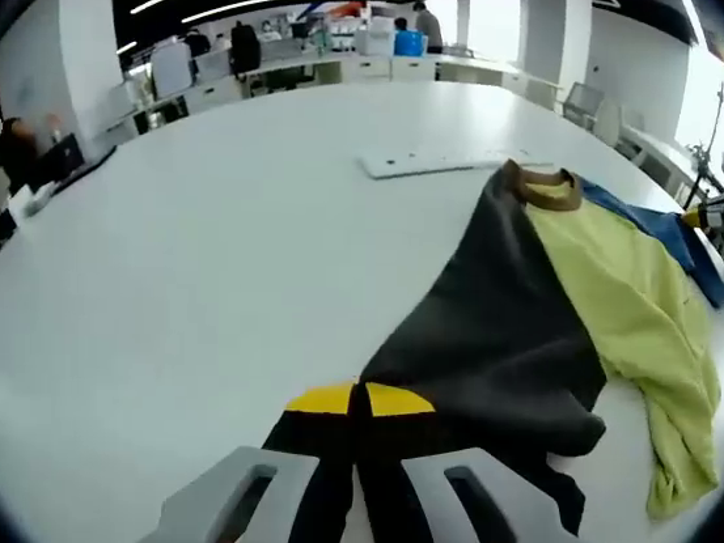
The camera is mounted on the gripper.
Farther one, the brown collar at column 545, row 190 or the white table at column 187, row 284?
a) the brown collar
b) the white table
a
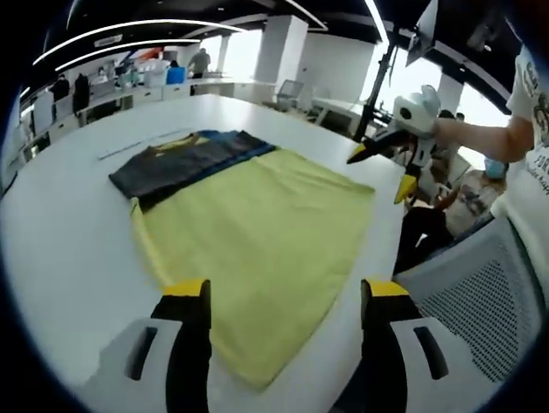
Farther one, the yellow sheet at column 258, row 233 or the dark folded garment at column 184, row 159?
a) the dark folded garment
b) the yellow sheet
a
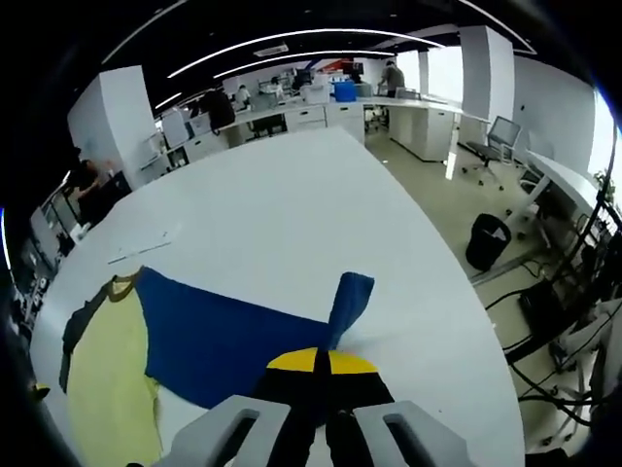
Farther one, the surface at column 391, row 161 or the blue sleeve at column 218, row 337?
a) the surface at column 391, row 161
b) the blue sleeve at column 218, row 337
a
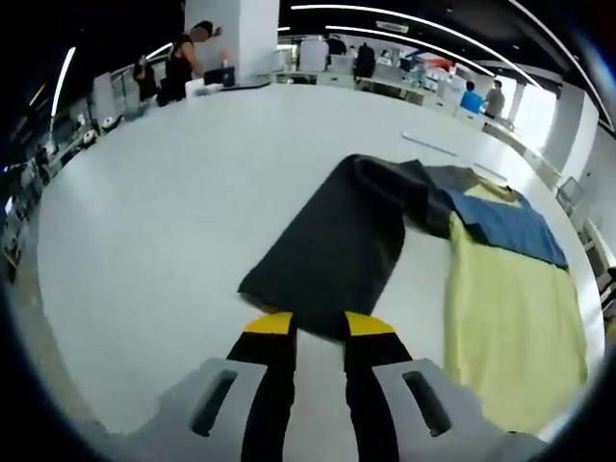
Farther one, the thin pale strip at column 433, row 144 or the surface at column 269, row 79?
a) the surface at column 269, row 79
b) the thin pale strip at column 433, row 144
a
